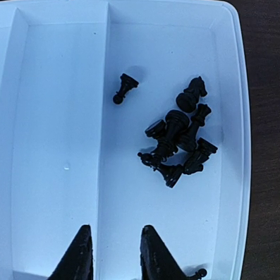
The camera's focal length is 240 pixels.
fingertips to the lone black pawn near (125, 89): 0 inches right, 1 inch up and 5 inches forward.
